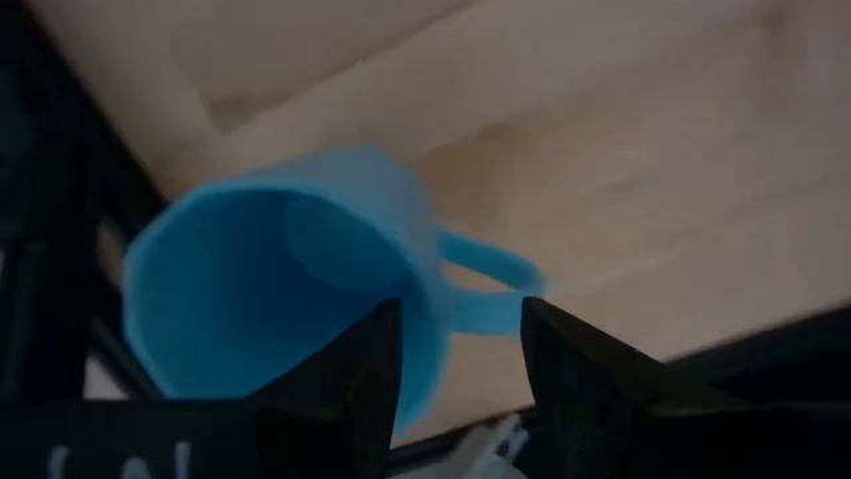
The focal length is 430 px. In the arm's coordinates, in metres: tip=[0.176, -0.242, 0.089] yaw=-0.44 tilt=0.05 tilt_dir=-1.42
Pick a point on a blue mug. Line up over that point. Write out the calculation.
Blue mug: at (210, 304)
Going straight down, the gripper lands at: (444, 199)
Offset right in the image ~ -0.087 m
Offset up in the image ~ -0.018 m
Image right, in the arm's axes = (cos(yaw), sin(yaw)) = (cos(-0.44), sin(-0.44)) = (0.905, -0.426)
Image up, in the arm's axes = (-sin(yaw), cos(yaw)) = (0.426, 0.905)
Move = offset right * image right + offset up * image up = -0.087 * (0.905, -0.426) + (-0.018) * (0.426, 0.905) = (-0.086, 0.021) m
New position = tip + move = (0.176, -0.242) + (-0.086, 0.021) = (0.090, -0.221) m
Length of the move = sqrt((-0.086)**2 + 0.021**2) = 0.089 m
Lined up before the move (within 0.02 m)? 0.089 >= 0.02, so no
